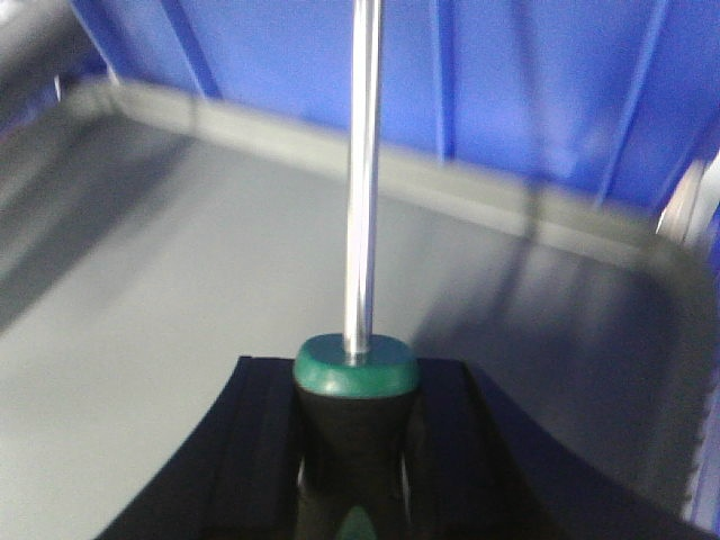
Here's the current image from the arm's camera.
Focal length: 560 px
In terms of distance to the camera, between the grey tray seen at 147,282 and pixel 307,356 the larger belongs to the grey tray seen at 147,282.
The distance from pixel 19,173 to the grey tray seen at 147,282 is 0.112 m.
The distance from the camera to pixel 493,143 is 0.228 m.
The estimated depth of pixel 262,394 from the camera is 0.100 m.
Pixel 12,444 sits 0.213 m from the camera.
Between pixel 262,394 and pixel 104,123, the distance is 0.259 m.
